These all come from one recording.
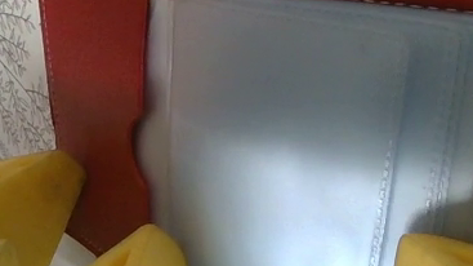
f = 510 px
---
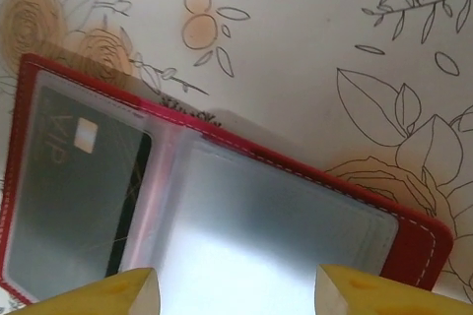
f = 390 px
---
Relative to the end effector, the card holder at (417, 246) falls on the right.
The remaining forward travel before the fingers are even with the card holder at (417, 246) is 0.9 centimeters.
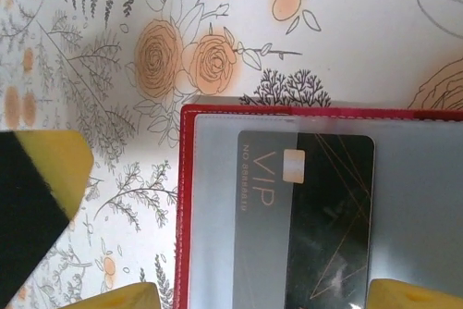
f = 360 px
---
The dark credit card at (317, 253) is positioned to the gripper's right.
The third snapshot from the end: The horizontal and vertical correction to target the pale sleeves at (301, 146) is 2.0 centimeters right and 1.1 centimeters up.
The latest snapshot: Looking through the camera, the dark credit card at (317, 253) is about 12.0 centimeters away.
